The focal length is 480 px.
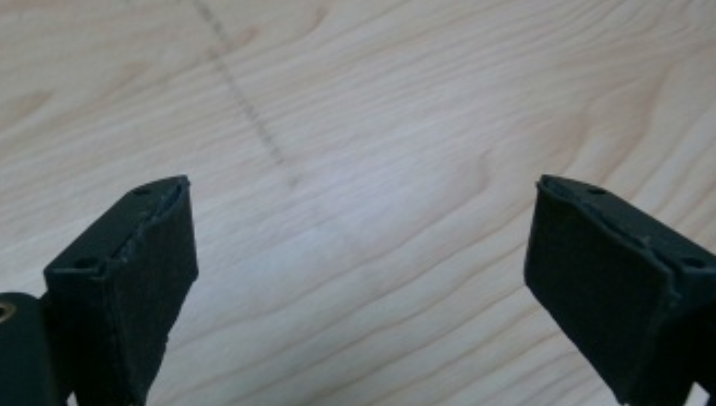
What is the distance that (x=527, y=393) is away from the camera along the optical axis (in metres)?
0.138

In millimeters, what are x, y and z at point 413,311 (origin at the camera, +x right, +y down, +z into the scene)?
(17, 33, 146)

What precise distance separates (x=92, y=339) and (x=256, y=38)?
0.156 metres

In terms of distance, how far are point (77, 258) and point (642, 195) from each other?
187mm

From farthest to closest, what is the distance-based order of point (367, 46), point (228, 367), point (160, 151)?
point (367, 46), point (160, 151), point (228, 367)

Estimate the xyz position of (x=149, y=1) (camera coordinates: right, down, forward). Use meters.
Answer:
(-0.090, -0.087, 0.201)

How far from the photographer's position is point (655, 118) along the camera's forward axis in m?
0.204

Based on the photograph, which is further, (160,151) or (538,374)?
(160,151)

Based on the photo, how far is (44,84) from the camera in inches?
6.71

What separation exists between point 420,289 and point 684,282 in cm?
8.6

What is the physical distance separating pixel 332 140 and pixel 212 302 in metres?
0.072

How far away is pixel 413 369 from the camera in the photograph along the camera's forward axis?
137 millimetres

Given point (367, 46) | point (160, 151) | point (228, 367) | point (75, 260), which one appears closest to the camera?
point (75, 260)

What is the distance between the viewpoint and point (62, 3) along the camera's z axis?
0.193 m

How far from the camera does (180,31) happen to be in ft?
0.636

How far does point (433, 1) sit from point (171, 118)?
0.133m

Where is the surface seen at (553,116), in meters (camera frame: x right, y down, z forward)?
(0.078, -0.035, 0.197)

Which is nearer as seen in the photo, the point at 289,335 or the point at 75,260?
the point at 75,260

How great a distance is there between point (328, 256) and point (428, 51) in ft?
0.351

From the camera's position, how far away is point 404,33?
0.211 m

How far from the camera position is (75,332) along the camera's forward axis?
0.229 feet

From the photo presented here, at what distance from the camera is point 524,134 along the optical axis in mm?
190
